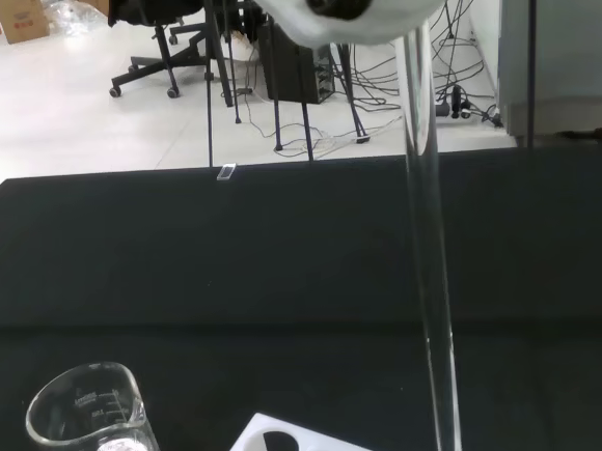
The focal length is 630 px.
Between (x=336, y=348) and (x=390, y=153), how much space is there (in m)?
2.002

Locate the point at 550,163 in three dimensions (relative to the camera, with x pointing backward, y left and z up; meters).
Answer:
(-0.772, -0.301, 0.075)

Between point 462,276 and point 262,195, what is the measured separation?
0.293 m

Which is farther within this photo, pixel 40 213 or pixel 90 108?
pixel 90 108

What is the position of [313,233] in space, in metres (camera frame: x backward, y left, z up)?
(-0.704, -0.014, -0.009)

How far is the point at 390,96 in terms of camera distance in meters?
2.975

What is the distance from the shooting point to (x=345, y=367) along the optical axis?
1.716 feet

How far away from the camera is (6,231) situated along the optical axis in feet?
2.633

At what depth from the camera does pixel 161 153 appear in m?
2.708

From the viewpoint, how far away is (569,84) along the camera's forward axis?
2.146 metres

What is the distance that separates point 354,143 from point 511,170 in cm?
185.8

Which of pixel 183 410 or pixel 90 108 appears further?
pixel 90 108

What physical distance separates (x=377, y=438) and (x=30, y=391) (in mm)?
300

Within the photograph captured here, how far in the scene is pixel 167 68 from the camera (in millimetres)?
3394

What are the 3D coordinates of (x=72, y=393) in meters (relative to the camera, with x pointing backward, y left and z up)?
(-0.426, 0.153, -0.112)

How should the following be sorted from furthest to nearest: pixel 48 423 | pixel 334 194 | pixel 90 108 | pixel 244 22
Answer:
pixel 90 108, pixel 244 22, pixel 334 194, pixel 48 423

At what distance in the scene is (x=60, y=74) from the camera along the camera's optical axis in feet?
12.834

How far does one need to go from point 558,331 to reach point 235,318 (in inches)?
11.11

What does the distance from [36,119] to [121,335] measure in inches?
117.59

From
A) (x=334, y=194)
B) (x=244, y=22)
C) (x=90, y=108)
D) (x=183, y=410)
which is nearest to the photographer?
(x=183, y=410)

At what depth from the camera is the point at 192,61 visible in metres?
3.458

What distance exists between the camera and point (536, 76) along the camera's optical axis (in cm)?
216.9
